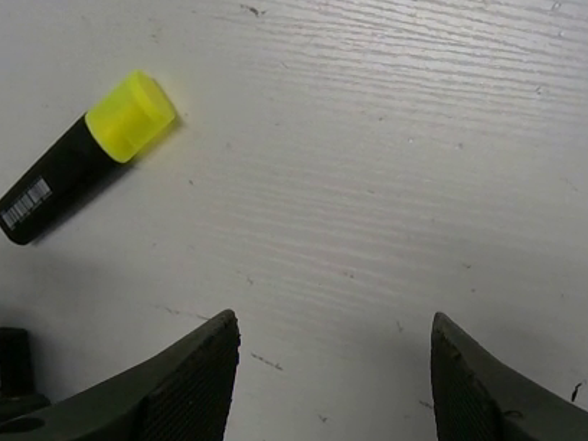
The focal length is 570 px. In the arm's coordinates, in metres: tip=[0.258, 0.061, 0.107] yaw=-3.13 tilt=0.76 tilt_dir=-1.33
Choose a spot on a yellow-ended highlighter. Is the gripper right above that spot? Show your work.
Yellow-ended highlighter: pixel (82, 162)
Going straight down, the gripper lands at: (389, 267)
Offset right in the image ≈ -0.135 m
Offset up in the image ≈ 0.044 m
Image right, in the arm's axes = (cos(yaw), sin(yaw)) = (cos(-3.13), sin(-3.13)) = (-1.000, -0.012)
Image up, in the arm's axes = (-sin(yaw), cos(yaw)) = (0.012, -1.000)
Move = offset right × image right + offset up × image up = -0.135 × (-1.000, -0.012) + 0.044 × (0.012, -1.000) = (0.136, -0.042) m
Goal = tip + move = (0.258, 0.061) + (0.136, -0.042) = (0.394, 0.019) m
Length of the move = √(0.136² + (-0.042)²) = 0.142 m
Lined up (within 0.02 m)? 0.142 ≥ 0.02, so no
